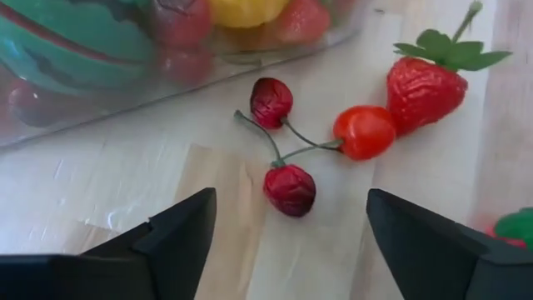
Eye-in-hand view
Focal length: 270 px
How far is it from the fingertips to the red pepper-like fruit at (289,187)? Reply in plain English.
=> Straight-line range from the fingertips to the red pepper-like fruit at (289,187): 5 millimetres.
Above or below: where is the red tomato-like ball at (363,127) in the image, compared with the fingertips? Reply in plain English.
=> The red tomato-like ball at (363,127) appears above the fingertips in the image.
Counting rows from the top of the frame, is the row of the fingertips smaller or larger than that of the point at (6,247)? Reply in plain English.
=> The row number is smaller for the fingertips.
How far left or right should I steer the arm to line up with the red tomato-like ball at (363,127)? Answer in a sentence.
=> Relative to the jaws, the side-to-side position of the red tomato-like ball at (363,127) is 29 millimetres right.
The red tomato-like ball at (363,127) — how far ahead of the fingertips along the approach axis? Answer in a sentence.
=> Counting only the direction the gripper points, the red tomato-like ball at (363,127) is ahead of the jaw tips by 11 millimetres.
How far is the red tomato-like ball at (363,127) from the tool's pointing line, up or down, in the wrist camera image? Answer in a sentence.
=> The up/down move of the end effector in its own frame that lines it up with the red tomato-like ball at (363,127) is 27 millimetres up.
